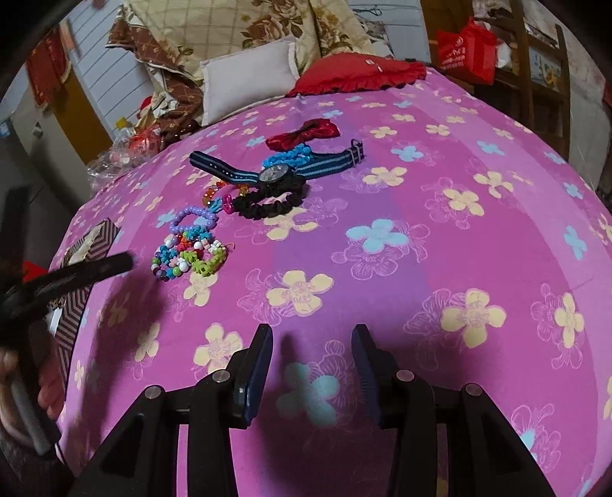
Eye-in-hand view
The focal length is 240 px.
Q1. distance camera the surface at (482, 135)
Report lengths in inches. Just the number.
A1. 9.0

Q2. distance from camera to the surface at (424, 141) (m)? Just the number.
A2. 0.239

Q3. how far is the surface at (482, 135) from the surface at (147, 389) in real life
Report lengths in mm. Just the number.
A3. 425

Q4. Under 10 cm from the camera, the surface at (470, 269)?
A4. no

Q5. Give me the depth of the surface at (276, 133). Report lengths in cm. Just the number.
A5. 35.3

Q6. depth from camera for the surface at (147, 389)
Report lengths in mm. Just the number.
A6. 64

